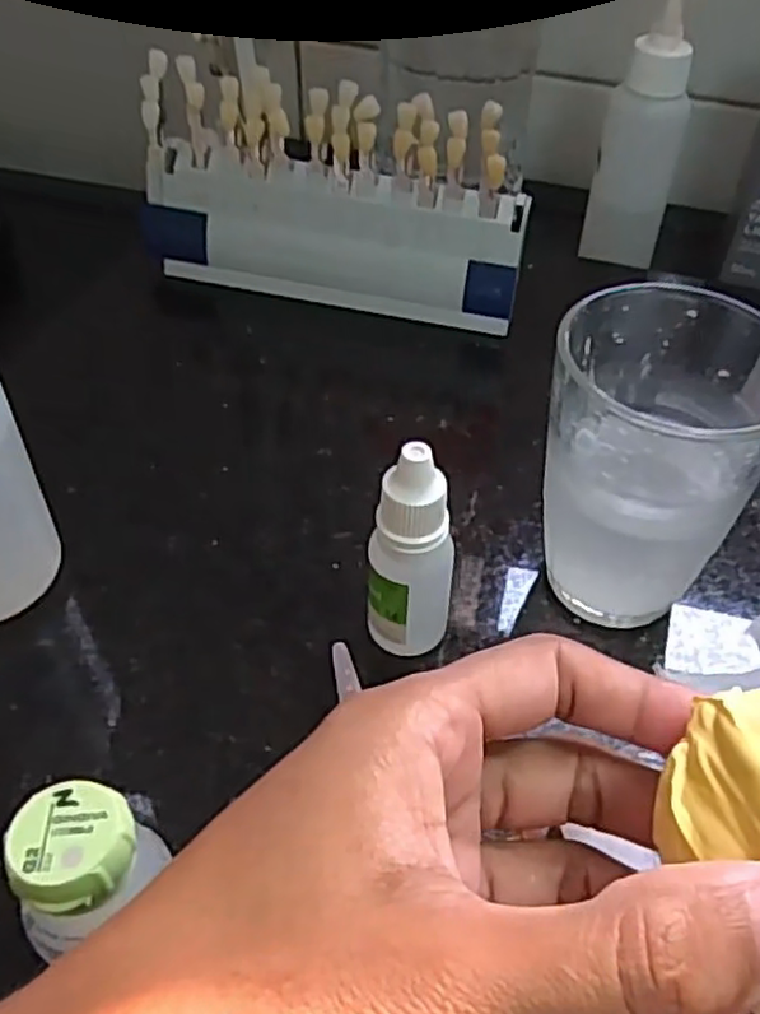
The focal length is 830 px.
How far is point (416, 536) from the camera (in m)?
0.230
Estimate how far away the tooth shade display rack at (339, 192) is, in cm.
37.4
